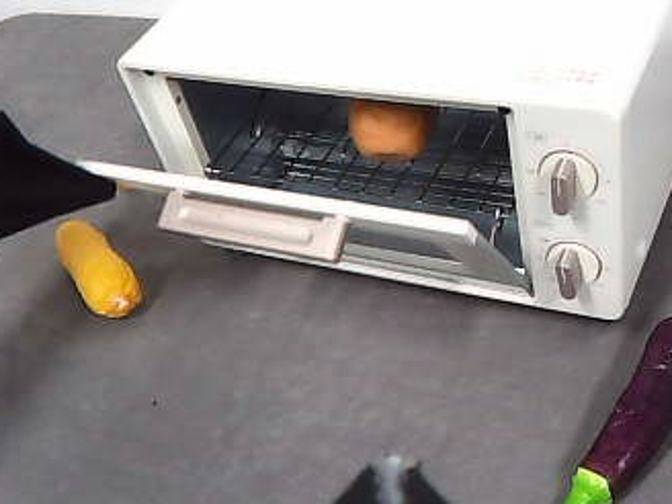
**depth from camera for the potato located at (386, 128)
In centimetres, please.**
62.6 cm

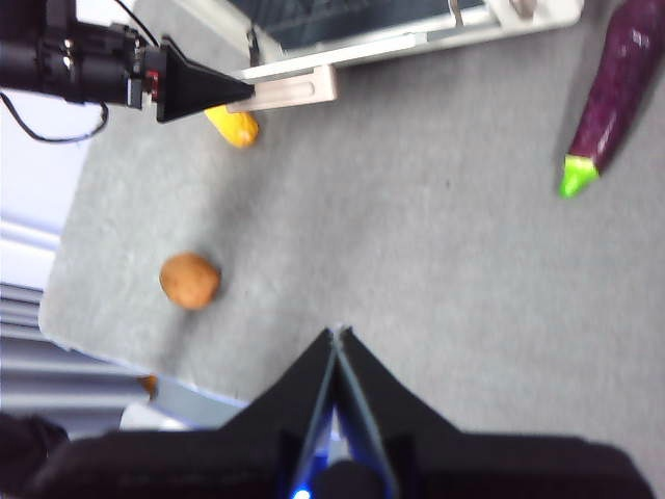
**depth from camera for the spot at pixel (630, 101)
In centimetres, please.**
35.2 cm

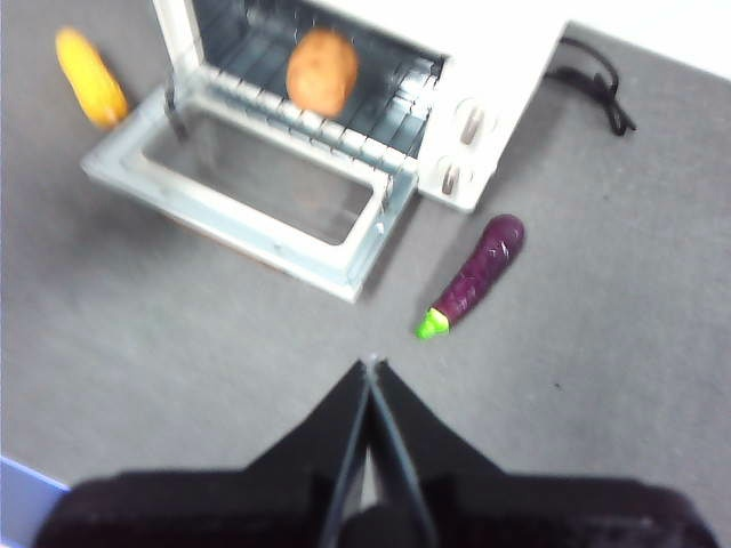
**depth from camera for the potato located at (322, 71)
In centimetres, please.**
46.6 cm

